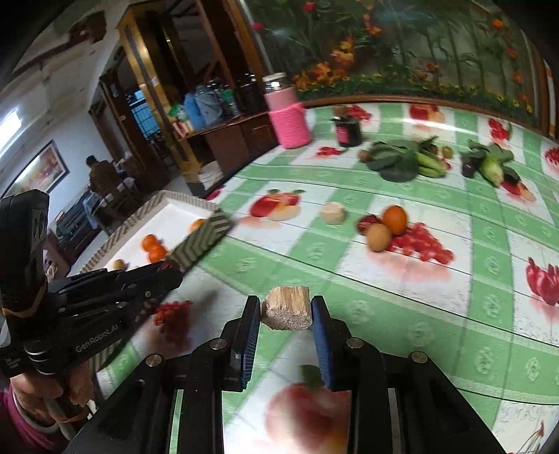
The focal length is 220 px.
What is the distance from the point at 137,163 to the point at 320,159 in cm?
379.6

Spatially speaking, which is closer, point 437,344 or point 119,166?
point 437,344

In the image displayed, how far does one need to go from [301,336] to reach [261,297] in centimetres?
6.0

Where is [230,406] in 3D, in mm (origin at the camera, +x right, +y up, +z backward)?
(-41, -126, -135)

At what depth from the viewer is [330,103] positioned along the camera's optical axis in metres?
1.009

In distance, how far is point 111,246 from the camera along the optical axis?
33.5 cm

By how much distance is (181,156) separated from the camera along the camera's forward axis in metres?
1.982

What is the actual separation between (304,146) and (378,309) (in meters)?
0.420

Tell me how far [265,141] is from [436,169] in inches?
53.37

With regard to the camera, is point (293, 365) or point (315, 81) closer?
point (293, 365)

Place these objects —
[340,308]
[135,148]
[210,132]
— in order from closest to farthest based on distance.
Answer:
[340,308] → [210,132] → [135,148]

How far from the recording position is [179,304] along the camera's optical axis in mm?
229

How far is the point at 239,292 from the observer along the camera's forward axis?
0.219 m

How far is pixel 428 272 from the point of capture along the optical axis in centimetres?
16.7

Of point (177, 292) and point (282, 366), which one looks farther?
point (177, 292)

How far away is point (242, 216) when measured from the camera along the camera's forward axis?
319 mm

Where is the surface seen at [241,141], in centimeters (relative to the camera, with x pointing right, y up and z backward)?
(-27.8, 75.3, -136.6)

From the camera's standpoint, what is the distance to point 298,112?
1.333 ft

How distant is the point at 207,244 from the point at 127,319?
0.182 m

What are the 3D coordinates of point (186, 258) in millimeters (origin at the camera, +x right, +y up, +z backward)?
(-120, -13, -255)

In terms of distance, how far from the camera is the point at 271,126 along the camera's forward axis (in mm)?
1315

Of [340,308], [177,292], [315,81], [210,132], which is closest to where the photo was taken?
[340,308]

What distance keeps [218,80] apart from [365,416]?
1.976 meters
